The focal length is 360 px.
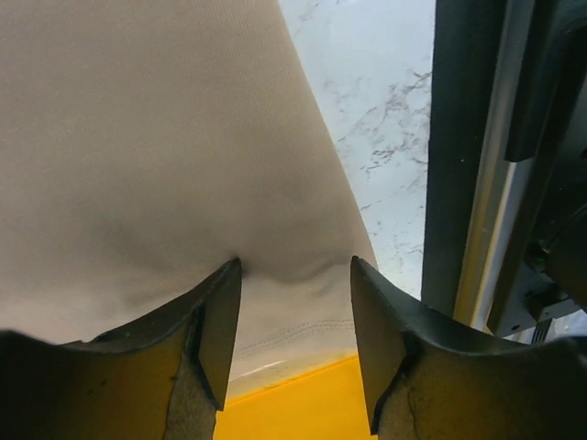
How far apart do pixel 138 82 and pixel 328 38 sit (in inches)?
2.18

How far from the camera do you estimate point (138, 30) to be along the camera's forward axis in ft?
0.297

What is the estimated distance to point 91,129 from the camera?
103 mm

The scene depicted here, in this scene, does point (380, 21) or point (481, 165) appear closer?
point (380, 21)

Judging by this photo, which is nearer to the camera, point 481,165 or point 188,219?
point 188,219

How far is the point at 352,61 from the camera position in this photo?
0.111 metres

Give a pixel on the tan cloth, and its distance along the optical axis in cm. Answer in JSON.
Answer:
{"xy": [165, 137], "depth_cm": 11.0}

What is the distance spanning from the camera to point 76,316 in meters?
0.143

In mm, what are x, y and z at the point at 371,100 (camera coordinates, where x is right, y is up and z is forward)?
(25, 41, 121)

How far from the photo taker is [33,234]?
117mm

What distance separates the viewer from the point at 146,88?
100mm

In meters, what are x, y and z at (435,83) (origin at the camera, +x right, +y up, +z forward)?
(0.049, 0.049, 0.127)

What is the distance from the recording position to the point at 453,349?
62 millimetres

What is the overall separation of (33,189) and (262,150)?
2.82 inches

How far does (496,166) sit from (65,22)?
16.3 centimetres

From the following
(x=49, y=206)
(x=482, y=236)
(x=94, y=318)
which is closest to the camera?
(x=49, y=206)

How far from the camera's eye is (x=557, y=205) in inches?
6.36

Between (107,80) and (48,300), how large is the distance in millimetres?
90
